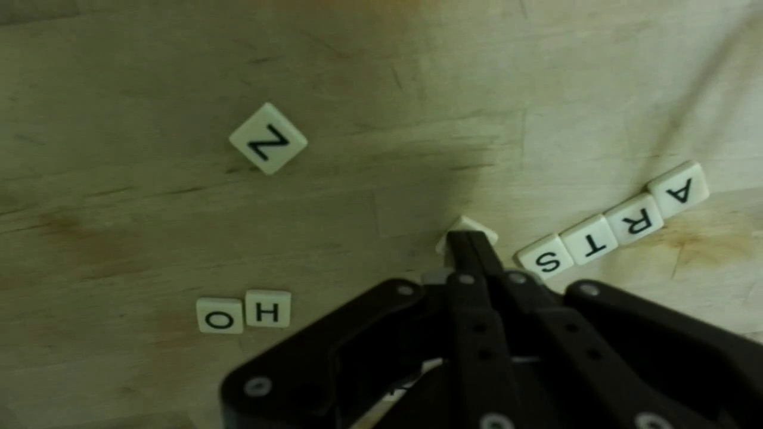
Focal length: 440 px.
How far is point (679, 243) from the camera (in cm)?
18.8
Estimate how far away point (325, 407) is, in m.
0.087
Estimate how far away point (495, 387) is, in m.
0.076
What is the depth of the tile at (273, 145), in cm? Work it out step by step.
True size ≈ 1.8 cm
Edges: (248, 120), (288, 160)
Apparent size = √((288 − 248)² + (160 − 120)²) = 57 px
Depth = focal length × true size ÷ apparent size = 440 × 1.8 ÷ 57 = 13.9 cm
